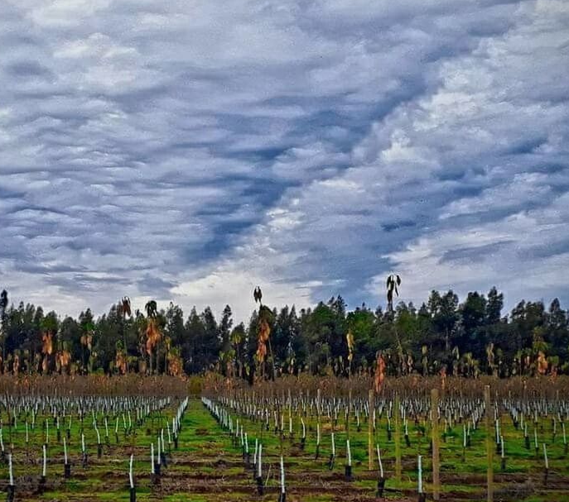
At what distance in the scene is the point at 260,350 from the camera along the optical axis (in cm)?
4583

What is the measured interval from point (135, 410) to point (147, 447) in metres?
21.6

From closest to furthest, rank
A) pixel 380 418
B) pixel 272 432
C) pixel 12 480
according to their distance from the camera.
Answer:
pixel 12 480 → pixel 272 432 → pixel 380 418

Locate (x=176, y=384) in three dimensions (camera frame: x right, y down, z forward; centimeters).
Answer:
(-959, 1180, 7055)

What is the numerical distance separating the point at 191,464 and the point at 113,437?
457 inches

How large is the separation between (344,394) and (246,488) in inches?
1741

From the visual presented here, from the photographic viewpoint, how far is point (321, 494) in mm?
23602

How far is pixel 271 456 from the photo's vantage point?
106 ft

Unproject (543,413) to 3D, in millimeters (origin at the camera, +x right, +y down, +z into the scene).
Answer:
(19566, 12314, 62523)

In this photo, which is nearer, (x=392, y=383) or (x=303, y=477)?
(x=303, y=477)

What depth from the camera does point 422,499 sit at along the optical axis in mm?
19793

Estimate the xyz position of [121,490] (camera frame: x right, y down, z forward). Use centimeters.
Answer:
(-490, 715, 2407)

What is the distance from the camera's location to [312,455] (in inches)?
1329

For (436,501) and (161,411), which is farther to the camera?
(161,411)

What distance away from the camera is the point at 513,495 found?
24.2m

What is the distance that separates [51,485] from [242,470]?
268 inches

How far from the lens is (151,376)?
7232cm

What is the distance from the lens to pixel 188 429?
45.3 metres

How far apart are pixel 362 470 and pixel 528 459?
886cm

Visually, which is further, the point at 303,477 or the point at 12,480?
the point at 303,477

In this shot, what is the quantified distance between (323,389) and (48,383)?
22.3m

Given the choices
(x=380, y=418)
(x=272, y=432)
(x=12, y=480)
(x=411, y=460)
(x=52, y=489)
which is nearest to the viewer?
(x=12, y=480)

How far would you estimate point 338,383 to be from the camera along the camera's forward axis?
69.7 meters
